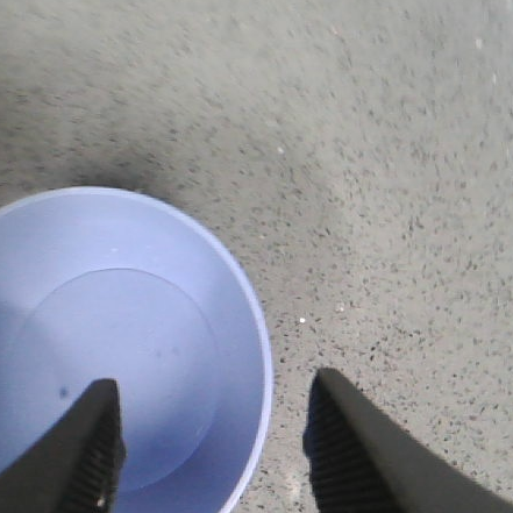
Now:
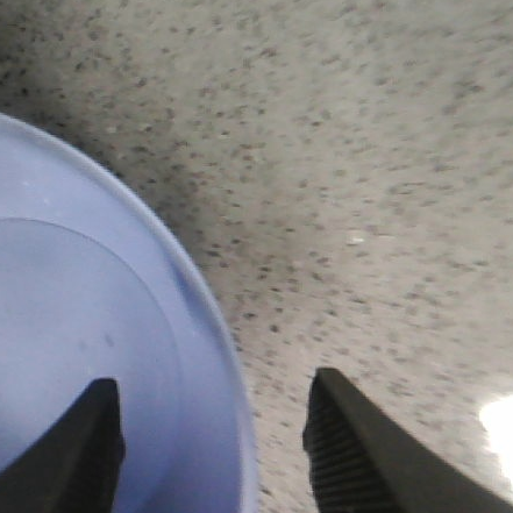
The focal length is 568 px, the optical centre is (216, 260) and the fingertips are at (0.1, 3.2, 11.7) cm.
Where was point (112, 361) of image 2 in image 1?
[175, 365]
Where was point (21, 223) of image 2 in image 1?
[136, 272]
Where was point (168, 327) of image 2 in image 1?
[217, 347]
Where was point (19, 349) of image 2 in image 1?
[119, 351]
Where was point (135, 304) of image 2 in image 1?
[197, 330]
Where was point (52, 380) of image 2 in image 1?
[136, 374]
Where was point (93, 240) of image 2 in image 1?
[178, 287]
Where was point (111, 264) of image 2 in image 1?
[186, 303]
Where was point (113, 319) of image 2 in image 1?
[180, 339]
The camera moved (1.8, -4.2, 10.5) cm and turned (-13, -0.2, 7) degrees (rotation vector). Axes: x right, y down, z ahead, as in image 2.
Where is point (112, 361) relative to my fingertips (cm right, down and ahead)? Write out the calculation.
Same point in image 1: (175, 365)
Lens distortion: small
Corrected for the turn = (175, 365) rotated by (13, 0.2, -7) degrees = (183, 239)
Parallax in y = 239 - 361 = -122 px
Pixels from centre = 239 - 260 = -21 px
Depth = (focal length * move down - pixels from centre * move ahead) / parallax = (568 * (-4.2) - (-21) * 10.5) / (-122) = (-2385.6 - (-220.5)) / (-122) = -2165.1 / (-122) = 17.7 cm
Right of the camera = (x - centre x) * depth / focal length = (112 - 216) * 17.7 / 568 = -3.2 cm
Down from the camera = (y - centre y) * depth / focal length = (361 - 260) * 17.7 / 568 = 3.1 cm
From the fingertips = (right, down, depth) - fingertips = (-3.2, 3.1, 17.7) - (0.1, 3.2, 11.7) = (-3.3, -0.1, 6.0) cm
Between the fingers? no
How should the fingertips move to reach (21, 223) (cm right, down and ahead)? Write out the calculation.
Same point in image 1: (136, 272)
Lens distortion: small
Corrected for the turn = (136, 272) rotated by (13, 0.2, -7) degrees = (131, 152)
Parallax in x = 131 - 21 = 110 px
Pixels from centre = 131 - 216 = -85 px
Depth = (focal length * move right - pixels from centre * move ahead) / parallax = (568 * 1.8 - (-85) * 10.5) / 110 = (1022.4 - (-892.5)) / 110 = 1914.9 / 110 = 17.4 cm
Right of the camera = (x - centre x) * depth / focal length = (21 - 216) * 17.4 / 568 = -6.0 cm
Down from the camera = (y - centre y) * depth / focal length = (223 - 260) * 17.4 / 568 = -1.1 cm
From the fingertips = (right, down, depth) - fingertips = (-6.0, -1.1, 17.4) - (0.1, 3.2, 11.7) = (-6.1, -4.3, 5.7) cm
Between the fingers? no
